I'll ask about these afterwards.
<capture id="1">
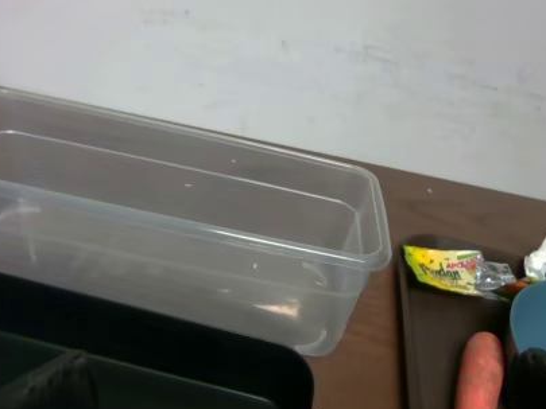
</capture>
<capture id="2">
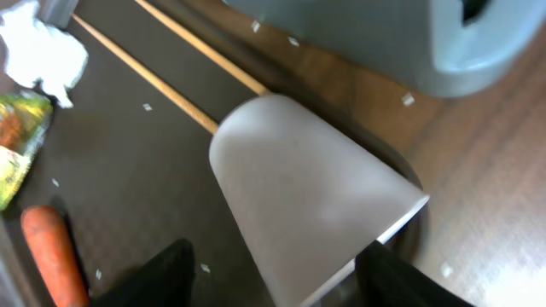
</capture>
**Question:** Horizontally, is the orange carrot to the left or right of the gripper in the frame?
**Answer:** Left.

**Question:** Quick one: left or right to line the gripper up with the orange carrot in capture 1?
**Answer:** Right.

